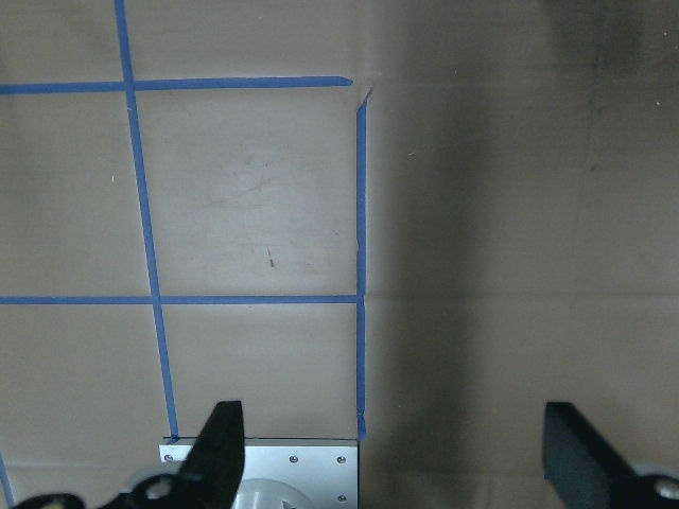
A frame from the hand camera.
**Pixel (221, 368) — depth?**
Pixel (221, 368) sits about 60.1 cm away.

**For this photo, is pixel (4, 310) or pixel (414, 93) closer to the camera?**
It looks like pixel (414, 93) is nearer.

**Tell me how far into the scene pixel (546, 45) sits, measured from the camera.**
The depth is 48.9 cm.

**Checking: how far is pixel (110, 255) from pixel (221, 368)?**
About 18.4 cm apart.

